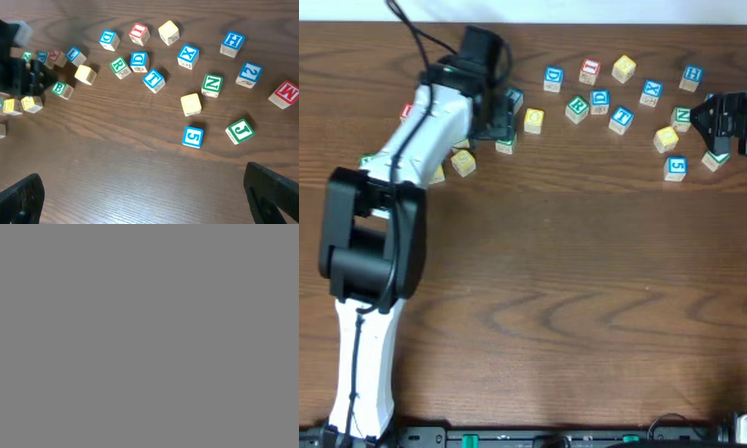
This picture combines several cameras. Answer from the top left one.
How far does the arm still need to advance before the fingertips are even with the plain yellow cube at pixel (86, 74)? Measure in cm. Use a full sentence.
Measured along the approach axis, the fingertips are short of the plain yellow cube at pixel (86, 74) by 34.6 centimetres.
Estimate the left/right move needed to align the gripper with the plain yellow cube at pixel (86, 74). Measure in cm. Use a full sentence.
The horizontal offset in the image from the tool tip to the plain yellow cube at pixel (86, 74) is 10.9 centimetres left.
